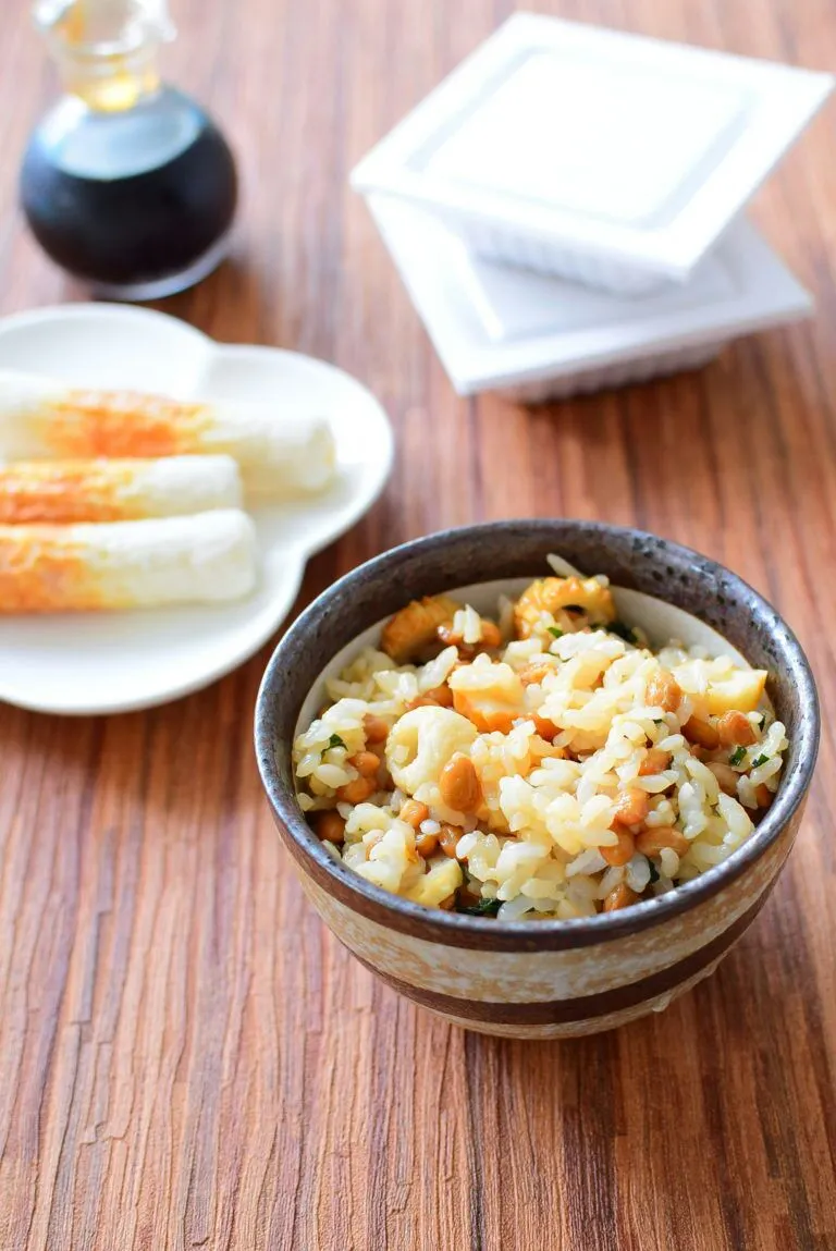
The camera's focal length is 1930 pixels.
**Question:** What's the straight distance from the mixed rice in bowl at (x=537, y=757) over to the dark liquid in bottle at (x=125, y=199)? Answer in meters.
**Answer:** About 0.288 m

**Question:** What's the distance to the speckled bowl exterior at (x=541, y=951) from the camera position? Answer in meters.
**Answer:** About 0.369 m

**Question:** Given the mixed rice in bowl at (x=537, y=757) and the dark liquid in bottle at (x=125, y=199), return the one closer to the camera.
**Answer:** The mixed rice in bowl

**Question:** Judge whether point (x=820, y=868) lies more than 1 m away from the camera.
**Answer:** Nope

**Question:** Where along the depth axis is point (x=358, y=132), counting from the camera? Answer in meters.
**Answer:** About 0.711 m

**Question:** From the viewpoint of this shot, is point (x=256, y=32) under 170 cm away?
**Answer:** Yep

